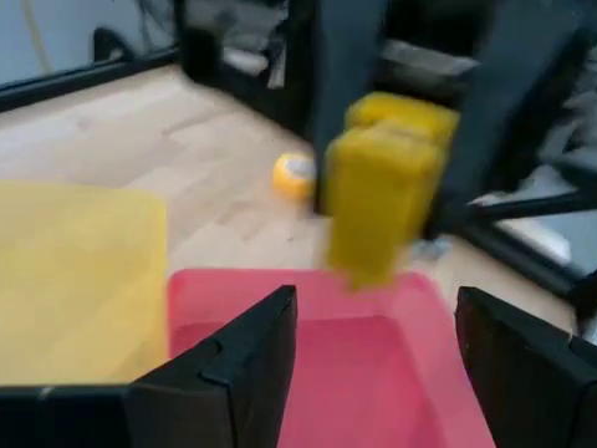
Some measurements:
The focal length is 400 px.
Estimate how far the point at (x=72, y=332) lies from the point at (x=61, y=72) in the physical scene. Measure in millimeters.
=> 369 mm
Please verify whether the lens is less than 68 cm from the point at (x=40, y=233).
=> Yes
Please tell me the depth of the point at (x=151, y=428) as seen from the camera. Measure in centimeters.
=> 4.1 cm
